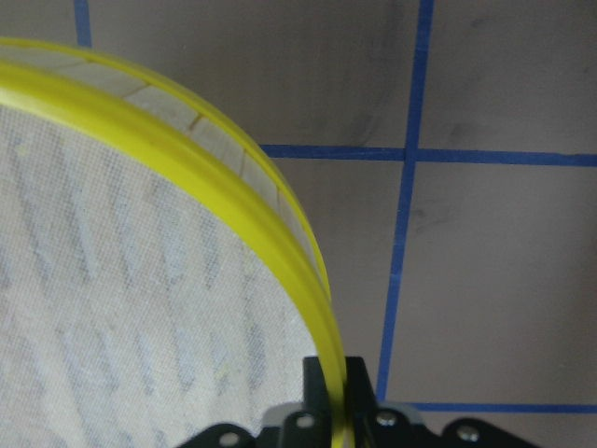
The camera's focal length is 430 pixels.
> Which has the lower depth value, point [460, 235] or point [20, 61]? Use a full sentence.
Weighing point [460, 235] against point [20, 61] for camera distance, the nearer is point [20, 61].
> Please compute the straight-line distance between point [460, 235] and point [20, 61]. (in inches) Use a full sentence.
The real-world distance between point [460, 235] and point [20, 61] is approximately 12.8 inches.
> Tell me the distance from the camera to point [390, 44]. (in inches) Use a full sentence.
From where the picture was taken, point [390, 44] is about 12.1 inches away.
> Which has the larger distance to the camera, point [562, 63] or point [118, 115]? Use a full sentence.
For point [562, 63] versus point [118, 115], the deeper object is point [562, 63].
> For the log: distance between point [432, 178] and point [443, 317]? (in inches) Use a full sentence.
A straight line from point [432, 178] to point [443, 317] would be 5.0 inches long.
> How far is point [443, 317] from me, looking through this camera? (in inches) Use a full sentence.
Measured from the camera, point [443, 317] is 14.9 inches away.
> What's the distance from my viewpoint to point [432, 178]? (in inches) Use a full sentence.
Point [432, 178] is at a depth of 13.3 inches.
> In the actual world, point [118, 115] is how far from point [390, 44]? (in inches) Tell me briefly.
Straight-line distance, point [118, 115] to point [390, 44]: 10.2 inches.
